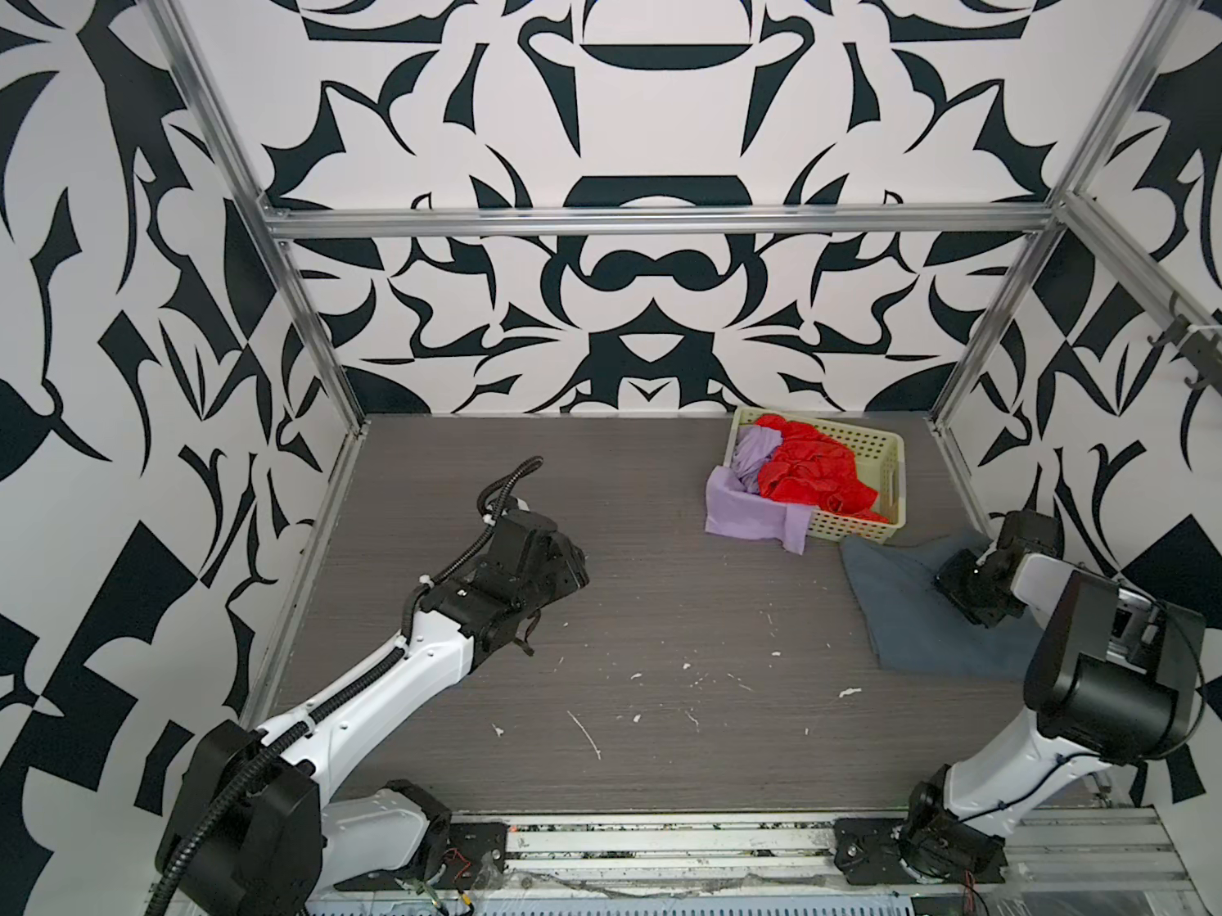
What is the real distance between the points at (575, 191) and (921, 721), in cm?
91.0
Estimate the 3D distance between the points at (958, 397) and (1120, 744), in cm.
85.3
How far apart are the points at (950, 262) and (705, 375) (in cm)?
45.7
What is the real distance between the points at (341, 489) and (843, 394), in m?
1.00
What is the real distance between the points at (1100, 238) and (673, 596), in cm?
77.7
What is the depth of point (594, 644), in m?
0.94
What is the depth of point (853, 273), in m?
1.05
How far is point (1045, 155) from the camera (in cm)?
90.0
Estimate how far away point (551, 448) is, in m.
1.26
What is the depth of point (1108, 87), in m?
0.83
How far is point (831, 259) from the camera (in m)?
1.02
